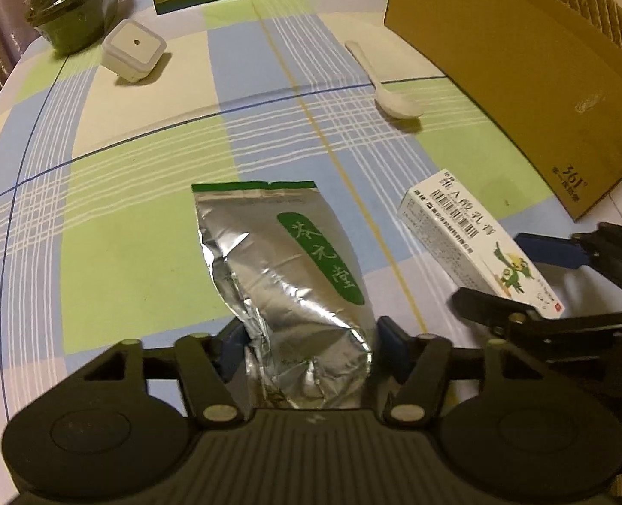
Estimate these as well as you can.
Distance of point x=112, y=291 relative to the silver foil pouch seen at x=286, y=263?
roughly 12.3 centimeters
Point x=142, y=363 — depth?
roughly 7.9 centimeters
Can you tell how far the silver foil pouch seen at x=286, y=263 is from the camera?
roughly 13.4 centimeters
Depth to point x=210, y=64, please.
roughly 27.7 centimeters
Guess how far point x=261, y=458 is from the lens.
roughly 4.8 centimeters
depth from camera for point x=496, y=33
roughly 20.1 centimeters
